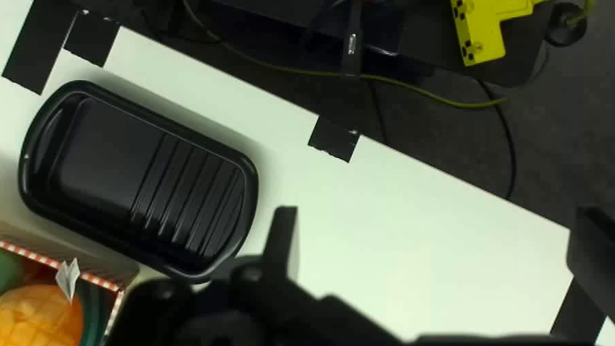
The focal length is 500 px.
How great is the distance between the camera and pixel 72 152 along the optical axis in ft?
1.89

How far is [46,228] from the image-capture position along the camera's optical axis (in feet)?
1.93

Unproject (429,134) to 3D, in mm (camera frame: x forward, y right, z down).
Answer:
(1319, 326, -103)

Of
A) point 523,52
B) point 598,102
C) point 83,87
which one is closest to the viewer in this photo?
point 523,52

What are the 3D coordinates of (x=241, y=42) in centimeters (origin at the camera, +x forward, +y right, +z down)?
(126.6, -16.5, -33.1)

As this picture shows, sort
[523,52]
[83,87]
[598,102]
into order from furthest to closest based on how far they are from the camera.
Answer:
[598,102] > [83,87] > [523,52]

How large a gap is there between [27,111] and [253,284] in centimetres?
56.5

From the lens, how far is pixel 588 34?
126.0cm

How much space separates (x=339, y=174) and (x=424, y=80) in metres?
0.84

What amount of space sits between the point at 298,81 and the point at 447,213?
0.86 metres

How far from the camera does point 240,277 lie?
0.377 ft

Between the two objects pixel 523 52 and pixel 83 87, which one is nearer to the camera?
pixel 523 52

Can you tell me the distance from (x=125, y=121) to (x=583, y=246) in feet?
1.68

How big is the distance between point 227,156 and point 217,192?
4.8 cm

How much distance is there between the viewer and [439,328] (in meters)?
0.55

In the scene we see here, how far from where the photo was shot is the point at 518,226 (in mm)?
534

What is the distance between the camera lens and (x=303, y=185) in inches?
21.85

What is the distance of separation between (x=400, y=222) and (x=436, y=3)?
234 millimetres

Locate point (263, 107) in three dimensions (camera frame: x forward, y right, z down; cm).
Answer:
(55.2, -4.8, -7.3)

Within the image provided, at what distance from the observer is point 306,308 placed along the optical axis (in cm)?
9.7

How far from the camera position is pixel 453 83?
4.262ft

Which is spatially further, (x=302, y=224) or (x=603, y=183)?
(x=603, y=183)
